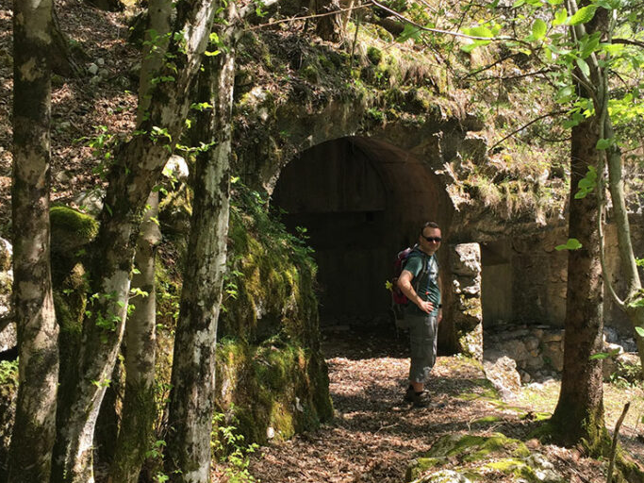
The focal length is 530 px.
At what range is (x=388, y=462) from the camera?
171 inches

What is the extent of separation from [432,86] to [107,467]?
21.8 ft

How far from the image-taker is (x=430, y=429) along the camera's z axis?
5.20 metres

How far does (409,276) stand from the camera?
5.28 m

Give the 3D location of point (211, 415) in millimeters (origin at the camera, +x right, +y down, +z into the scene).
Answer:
(-663, 1049, 3230)

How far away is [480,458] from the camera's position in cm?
349

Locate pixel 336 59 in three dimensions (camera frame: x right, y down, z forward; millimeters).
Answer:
(185, -2332, 6868)

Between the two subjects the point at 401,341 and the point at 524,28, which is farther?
the point at 401,341

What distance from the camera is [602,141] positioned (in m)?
2.41

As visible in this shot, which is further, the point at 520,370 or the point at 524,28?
the point at 520,370

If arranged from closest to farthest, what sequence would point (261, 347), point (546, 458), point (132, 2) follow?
point (546, 458) < point (261, 347) < point (132, 2)

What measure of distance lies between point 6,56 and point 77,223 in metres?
2.88

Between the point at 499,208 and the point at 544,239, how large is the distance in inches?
129

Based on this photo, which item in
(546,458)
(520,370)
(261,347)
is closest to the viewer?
(546,458)

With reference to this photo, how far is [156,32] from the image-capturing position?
2640 millimetres

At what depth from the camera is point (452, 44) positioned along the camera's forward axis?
186 inches

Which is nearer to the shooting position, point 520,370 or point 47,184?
point 47,184

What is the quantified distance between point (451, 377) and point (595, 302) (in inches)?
125

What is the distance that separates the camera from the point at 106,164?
2.81 metres

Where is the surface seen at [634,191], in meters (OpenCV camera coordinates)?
(6.49, -1.05, 10.88)

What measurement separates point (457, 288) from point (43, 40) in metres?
7.30

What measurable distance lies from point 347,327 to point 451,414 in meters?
4.92

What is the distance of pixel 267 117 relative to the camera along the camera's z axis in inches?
231
